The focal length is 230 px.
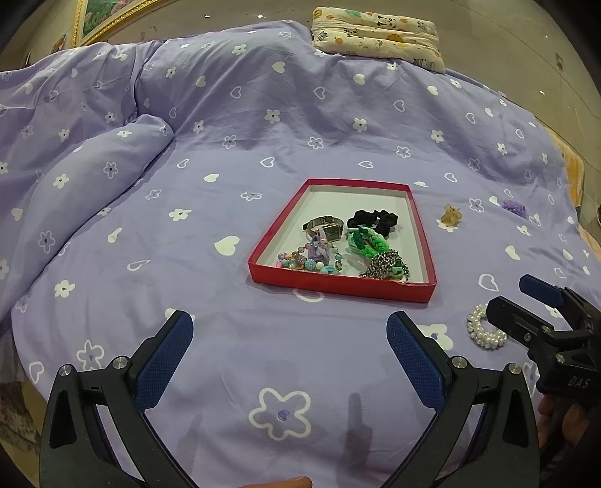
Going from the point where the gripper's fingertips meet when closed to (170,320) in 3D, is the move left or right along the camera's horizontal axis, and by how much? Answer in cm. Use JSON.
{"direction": "left", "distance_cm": 5.5}

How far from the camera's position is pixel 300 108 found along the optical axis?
55.0 cm

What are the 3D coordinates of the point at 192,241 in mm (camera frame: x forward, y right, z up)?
(334, -148, 10)

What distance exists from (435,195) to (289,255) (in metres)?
0.359

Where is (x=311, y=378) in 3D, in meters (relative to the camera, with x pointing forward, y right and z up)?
(0.152, 0.016, -0.097)

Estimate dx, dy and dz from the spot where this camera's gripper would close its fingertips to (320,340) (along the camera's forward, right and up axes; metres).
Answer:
(0.055, 0.026, -0.044)

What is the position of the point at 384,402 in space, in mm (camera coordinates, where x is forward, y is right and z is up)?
(129, 68, -111)

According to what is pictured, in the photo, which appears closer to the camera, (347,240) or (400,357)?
(400,357)

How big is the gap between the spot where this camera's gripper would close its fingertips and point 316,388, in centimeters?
7.0

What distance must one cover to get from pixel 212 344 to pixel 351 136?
590 mm

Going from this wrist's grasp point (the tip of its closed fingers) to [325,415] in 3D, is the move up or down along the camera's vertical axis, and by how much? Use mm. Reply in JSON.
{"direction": "down", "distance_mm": 79}

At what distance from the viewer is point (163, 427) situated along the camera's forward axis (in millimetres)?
122

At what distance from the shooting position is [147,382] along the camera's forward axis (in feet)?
0.199

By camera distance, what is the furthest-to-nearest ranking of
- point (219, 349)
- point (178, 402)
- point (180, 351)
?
point (219, 349) > point (178, 402) > point (180, 351)

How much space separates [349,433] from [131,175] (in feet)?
2.256

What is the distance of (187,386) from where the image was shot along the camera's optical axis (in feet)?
0.504

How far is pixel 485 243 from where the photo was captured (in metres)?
0.295

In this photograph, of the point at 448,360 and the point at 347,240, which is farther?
the point at 347,240

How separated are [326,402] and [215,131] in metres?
0.687

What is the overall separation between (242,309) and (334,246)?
160 mm

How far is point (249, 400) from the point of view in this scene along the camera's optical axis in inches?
5.35

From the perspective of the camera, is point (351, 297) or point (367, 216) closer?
point (351, 297)

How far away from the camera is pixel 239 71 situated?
0.513 meters

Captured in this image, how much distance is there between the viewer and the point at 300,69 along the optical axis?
0.499 m

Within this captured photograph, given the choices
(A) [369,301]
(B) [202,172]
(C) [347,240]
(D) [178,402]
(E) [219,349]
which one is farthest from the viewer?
(B) [202,172]

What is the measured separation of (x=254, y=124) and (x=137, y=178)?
1.194ft

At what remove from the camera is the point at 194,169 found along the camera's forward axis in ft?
1.794
